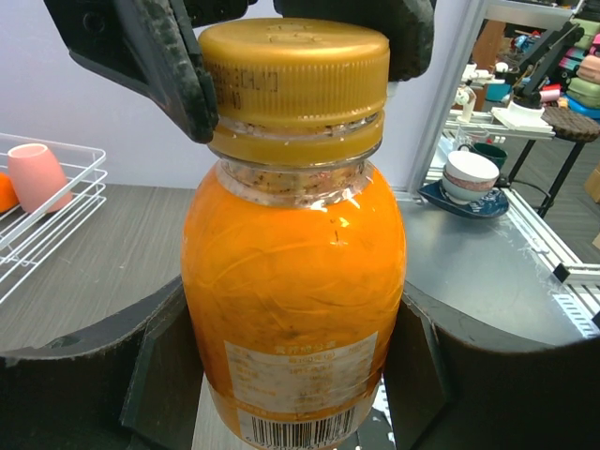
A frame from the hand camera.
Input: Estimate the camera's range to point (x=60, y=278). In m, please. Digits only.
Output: 0.570
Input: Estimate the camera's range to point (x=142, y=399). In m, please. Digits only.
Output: 0.077
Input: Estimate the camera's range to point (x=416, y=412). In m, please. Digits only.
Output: 0.092
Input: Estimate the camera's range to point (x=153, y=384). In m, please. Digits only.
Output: 0.082
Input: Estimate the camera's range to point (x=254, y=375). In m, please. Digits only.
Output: 0.096
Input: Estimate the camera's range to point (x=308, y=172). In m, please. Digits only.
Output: 0.078
